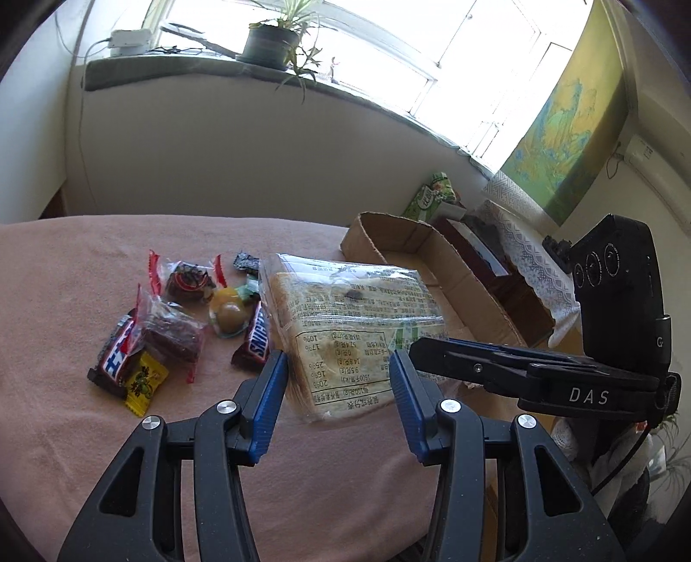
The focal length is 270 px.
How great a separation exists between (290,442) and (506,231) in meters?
1.263

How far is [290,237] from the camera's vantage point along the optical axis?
349mm

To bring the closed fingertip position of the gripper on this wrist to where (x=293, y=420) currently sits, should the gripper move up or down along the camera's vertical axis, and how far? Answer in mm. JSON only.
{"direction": "down", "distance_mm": 74}

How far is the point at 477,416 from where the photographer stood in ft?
0.213

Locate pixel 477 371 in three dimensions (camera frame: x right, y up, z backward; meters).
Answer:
(0.061, -0.038, -0.102)

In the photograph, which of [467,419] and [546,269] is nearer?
[467,419]

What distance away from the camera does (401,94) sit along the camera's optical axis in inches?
51.25

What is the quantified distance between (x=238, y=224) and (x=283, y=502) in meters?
0.318

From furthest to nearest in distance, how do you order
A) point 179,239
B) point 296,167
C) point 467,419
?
1. point 296,167
2. point 179,239
3. point 467,419

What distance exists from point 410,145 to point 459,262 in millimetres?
582

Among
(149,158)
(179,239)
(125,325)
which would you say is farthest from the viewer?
(149,158)

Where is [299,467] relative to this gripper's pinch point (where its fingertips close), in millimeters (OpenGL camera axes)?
(-31, -104, -38)

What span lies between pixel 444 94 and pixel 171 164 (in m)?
1.725

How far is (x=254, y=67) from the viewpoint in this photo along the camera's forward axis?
0.436m

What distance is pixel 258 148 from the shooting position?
24.06 inches

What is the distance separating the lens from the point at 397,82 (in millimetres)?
1229

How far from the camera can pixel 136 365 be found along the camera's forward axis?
0.518 feet

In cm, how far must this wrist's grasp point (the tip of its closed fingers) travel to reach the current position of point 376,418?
13.1

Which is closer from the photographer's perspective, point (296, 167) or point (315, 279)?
point (315, 279)

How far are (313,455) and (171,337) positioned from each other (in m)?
0.142

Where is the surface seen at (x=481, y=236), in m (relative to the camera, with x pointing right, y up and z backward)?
(0.616, 0.219, -1.030)

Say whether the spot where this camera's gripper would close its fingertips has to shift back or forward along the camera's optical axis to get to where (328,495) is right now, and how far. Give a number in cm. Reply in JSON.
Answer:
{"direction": "forward", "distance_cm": 2.8}

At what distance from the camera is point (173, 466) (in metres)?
0.055

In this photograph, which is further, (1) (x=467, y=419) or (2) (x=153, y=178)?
(2) (x=153, y=178)

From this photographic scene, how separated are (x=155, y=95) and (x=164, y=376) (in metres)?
0.623

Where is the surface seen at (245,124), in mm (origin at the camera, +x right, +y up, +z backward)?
(-239, 406, -546)

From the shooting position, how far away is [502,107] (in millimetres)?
1485
